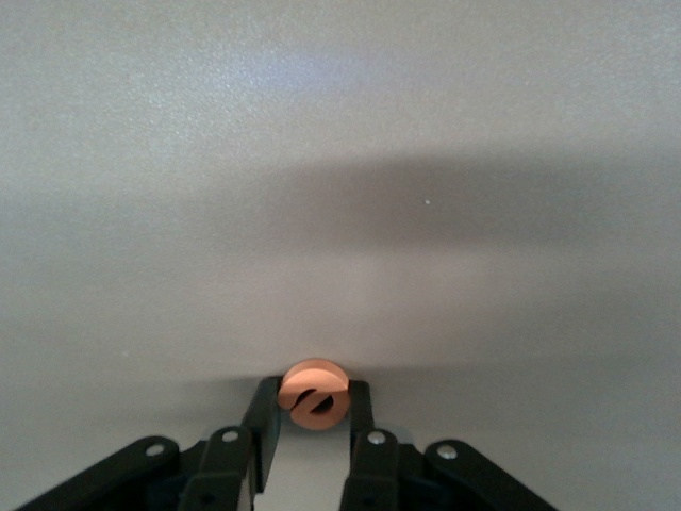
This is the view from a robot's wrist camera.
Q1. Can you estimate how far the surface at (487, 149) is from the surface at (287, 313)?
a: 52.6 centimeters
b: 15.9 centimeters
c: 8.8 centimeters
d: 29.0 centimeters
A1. c

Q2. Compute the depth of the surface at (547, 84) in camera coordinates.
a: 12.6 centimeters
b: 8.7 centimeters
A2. a

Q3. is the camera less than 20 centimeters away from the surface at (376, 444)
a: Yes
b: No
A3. a

